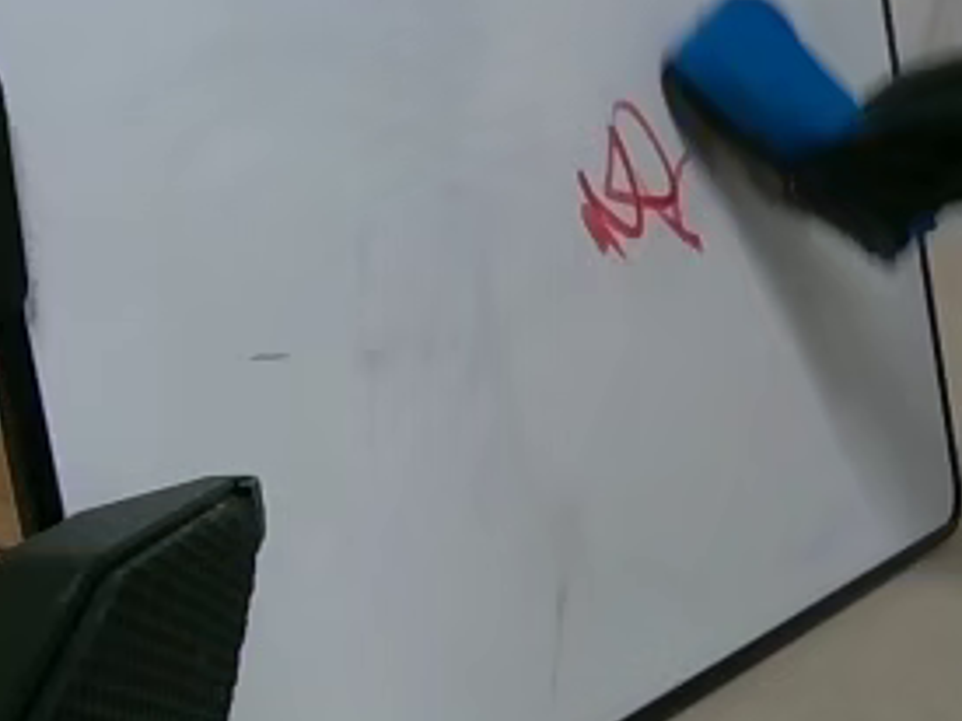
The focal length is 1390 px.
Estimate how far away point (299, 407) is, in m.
0.200
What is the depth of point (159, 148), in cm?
18.5
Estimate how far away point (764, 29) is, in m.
0.287
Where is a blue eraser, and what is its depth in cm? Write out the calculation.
Position in the image: (746, 64)
Opposite edges: (703, 16), (818, 148)
Apparent size = √((818 - 703)² + (148 - 16)²) = 175 px
True size ≈ 3.6 cm
Depth = focal length × true size / apparent size = 1390 × 3.6 / 175 = 28.6 cm
